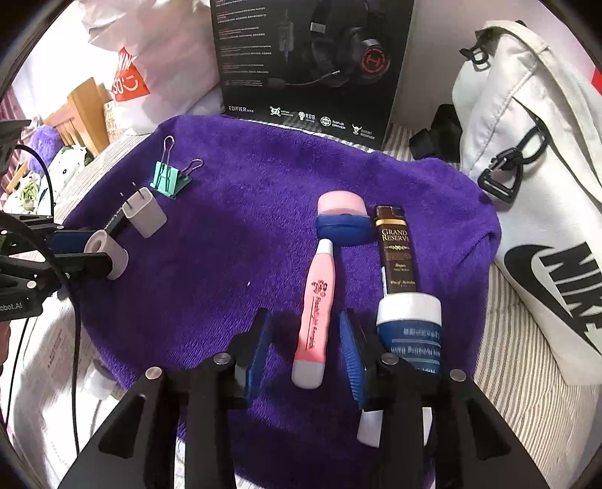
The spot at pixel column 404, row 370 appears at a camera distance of 69 mm.
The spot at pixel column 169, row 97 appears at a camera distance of 203 mm.
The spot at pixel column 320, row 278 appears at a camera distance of 130 mm.
